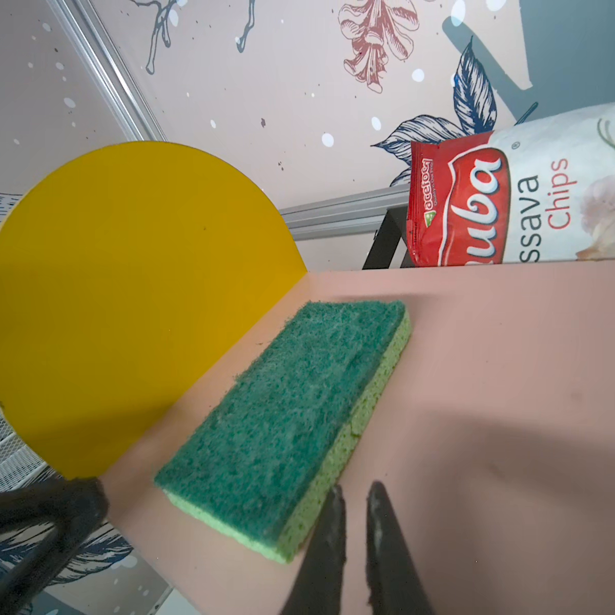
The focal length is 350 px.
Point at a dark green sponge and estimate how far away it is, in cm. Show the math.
Pixel: (291, 415)
Endpoints: (218, 530), (346, 303)
Apparent size = √((346 − 218)² + (530 − 303)²) = 261 px
Real size ≈ 11.2 cm
Distance from the camera = focal length × real size ÷ apparent size = 350 × 11.2 ÷ 261 = 15.0 cm
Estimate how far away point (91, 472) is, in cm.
18.0
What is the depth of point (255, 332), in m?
0.253
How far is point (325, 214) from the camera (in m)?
0.435
